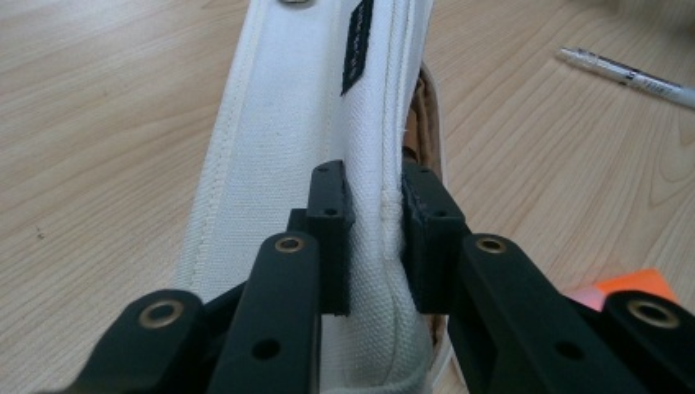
How far into the scene is pixel x=584, y=357, counting from the camera?
Answer: roughly 4.8 cm
If I'm looking through this camera, how far away is the canvas at x=304, y=99?
Answer: roughly 18.6 cm
Find the distance between pixel x=649, y=158 and the camera.
Answer: roughly 24.0 cm
At what distance from the camera does pixel x=526, y=148 appear?
Answer: roughly 22.4 cm
Can you tell how far pixel x=264, y=112 is from the camera?
Answer: roughly 18.5 cm
Which one is farther, camera-wise: pixel x=282, y=302 or pixel x=195, y=99?
Answer: pixel x=195, y=99
